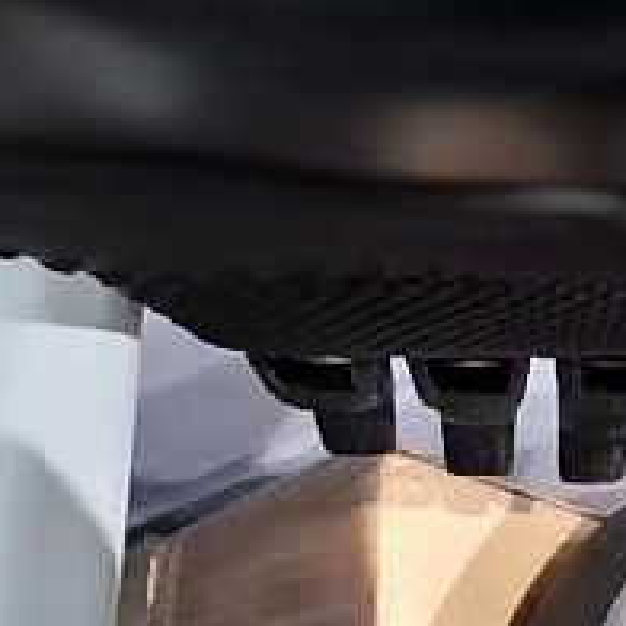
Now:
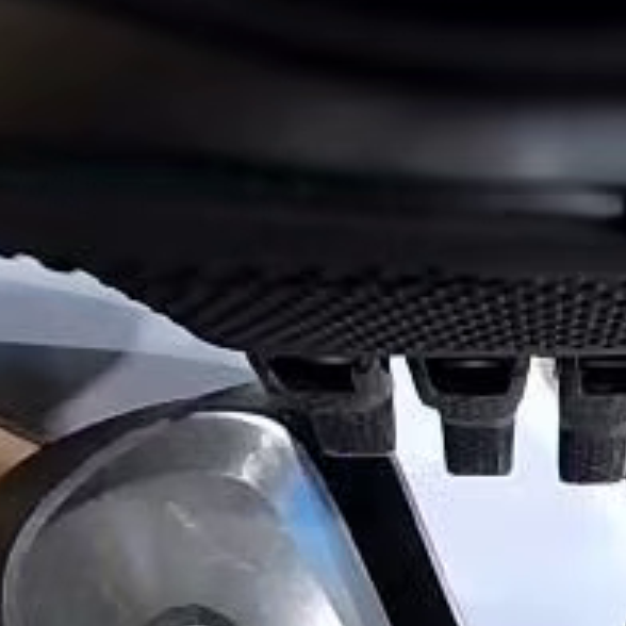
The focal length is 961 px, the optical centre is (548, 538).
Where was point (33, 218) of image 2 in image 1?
on the gripper
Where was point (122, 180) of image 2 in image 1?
on the gripper
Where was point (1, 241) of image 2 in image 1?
on the gripper
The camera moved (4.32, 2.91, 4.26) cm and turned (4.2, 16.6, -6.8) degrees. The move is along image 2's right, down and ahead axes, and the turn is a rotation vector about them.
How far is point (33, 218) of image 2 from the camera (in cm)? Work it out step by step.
In image 1: it moves with the camera, so can't triangulate
Estimated depth ≈ 6.0 cm
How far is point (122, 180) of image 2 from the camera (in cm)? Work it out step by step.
In image 1: it moves with the camera, so can't triangulate
Estimated depth ≈ 5.7 cm
